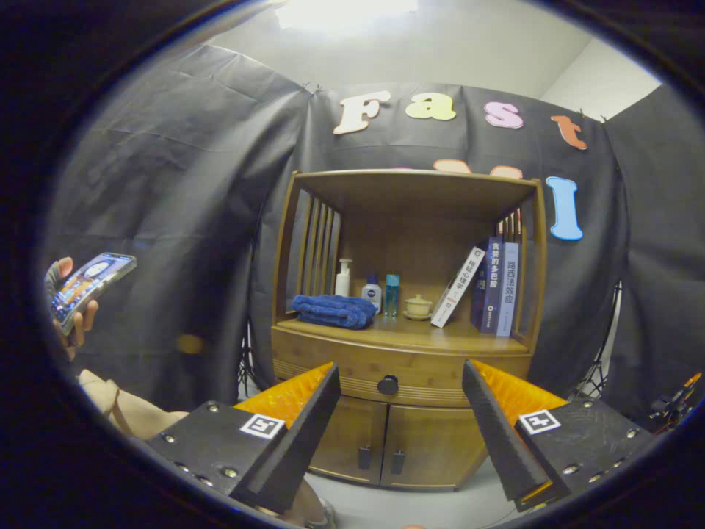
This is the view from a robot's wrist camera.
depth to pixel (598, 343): 55.8 centimeters.
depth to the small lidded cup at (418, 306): 63.9 centimeters.
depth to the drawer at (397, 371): 39.1 centimeters.
